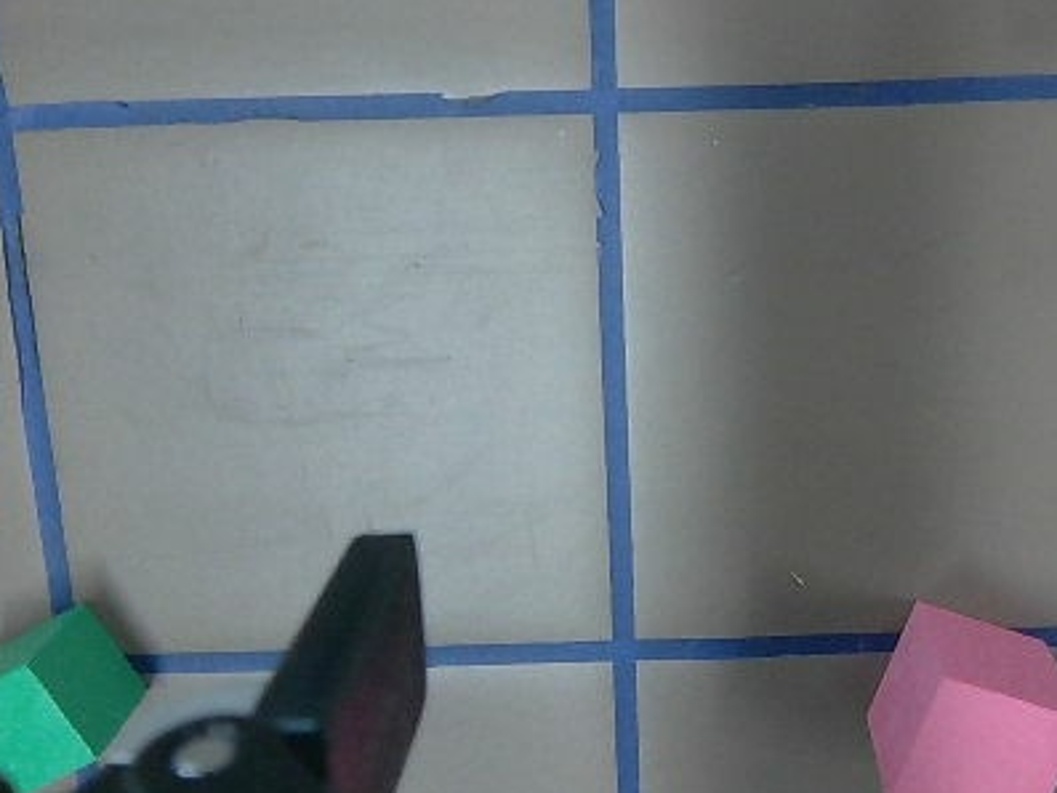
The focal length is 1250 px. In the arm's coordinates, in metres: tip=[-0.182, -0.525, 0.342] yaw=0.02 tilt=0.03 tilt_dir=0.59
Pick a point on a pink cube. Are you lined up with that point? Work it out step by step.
Pink cube: at (975, 711)
Where the gripper would land: (730, 183)
Offset right in the image ~ 0.091 m
Offset up in the image ~ -0.197 m
Image right, in the arm's axes = (cos(yaw), sin(yaw)) = (cos(0.02), sin(0.02)) = (1.000, 0.020)
Image up, in the arm's axes = (-sin(yaw), cos(yaw)) = (-0.020, 1.000)
Move = offset right * image right + offset up * image up = 0.091 * (1.000, 0.020) + (-0.197) * (-0.020, 1.000) = (0.095, -0.195) m
New position = tip + move = (-0.182, -0.525) + (0.095, -0.195) = (-0.087, -0.720) m
Distance to move = sqrt(0.095**2 + (-0.195)**2) = 0.217 m
Lined up (within 0.02 m)? 0.217 >= 0.02, so no
